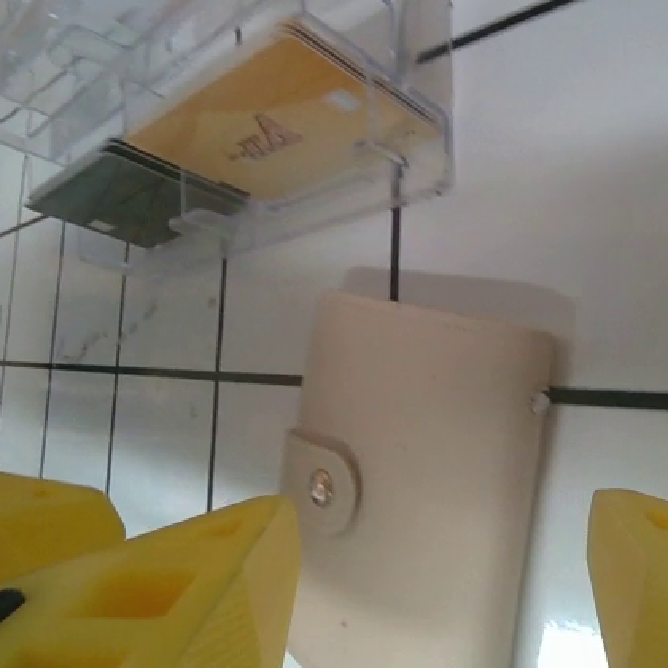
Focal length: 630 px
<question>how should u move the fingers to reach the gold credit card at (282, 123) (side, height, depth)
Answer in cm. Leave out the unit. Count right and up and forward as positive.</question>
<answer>-4.5, +3.6, +11.5</answer>
